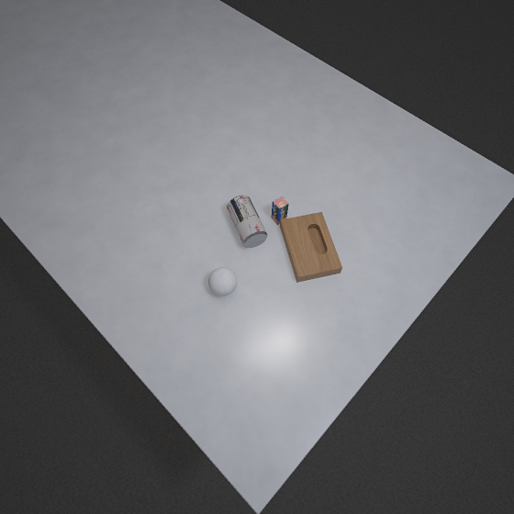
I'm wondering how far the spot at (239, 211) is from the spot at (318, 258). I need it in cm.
22.2
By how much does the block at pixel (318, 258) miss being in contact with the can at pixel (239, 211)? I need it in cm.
4.2
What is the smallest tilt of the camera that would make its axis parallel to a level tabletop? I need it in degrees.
63
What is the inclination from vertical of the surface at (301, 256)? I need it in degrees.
90
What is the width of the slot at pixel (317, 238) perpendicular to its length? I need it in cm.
3.1
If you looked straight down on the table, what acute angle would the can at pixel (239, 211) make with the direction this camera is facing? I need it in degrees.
23
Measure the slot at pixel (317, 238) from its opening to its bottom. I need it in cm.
2.0
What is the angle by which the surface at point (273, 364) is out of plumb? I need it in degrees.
90
